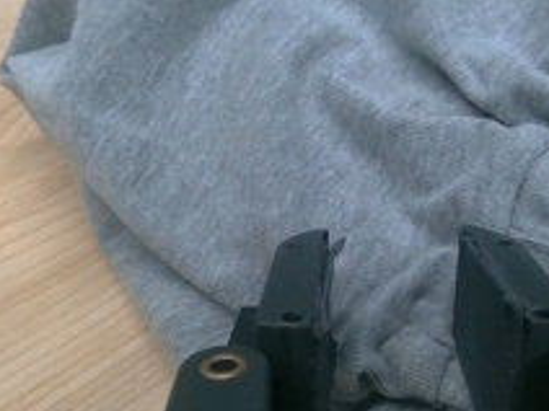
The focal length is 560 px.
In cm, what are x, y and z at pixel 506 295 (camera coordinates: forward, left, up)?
(7.2, -3.1, -1.2)

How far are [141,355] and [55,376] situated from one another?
0.061ft

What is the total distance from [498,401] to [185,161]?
0.070 m

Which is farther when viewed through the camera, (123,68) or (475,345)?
(123,68)

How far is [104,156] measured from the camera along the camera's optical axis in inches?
4.23

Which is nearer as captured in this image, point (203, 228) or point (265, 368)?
point (265, 368)

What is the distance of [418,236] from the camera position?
95 millimetres

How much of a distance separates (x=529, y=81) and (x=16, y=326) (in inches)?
4.71

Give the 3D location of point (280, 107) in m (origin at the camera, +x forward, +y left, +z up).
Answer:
(0.112, -0.002, 0.019)

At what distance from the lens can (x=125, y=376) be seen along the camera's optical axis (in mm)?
119

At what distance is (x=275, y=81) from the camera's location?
0.115m

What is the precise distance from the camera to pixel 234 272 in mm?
100

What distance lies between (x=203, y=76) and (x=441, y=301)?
0.216 ft

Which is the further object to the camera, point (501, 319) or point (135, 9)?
point (135, 9)

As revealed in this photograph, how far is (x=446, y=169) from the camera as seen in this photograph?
0.322 ft

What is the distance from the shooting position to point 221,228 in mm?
103

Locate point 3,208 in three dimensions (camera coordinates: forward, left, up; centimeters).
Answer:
(15.0, 6.8, -0.1)

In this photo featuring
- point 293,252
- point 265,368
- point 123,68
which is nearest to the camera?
point 265,368

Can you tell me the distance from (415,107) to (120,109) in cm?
5.6

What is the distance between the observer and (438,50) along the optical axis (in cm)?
11.1

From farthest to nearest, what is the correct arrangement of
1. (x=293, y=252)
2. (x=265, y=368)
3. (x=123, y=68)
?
(x=123, y=68) > (x=293, y=252) > (x=265, y=368)

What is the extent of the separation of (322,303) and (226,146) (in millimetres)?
43

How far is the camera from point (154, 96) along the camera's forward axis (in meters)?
0.115
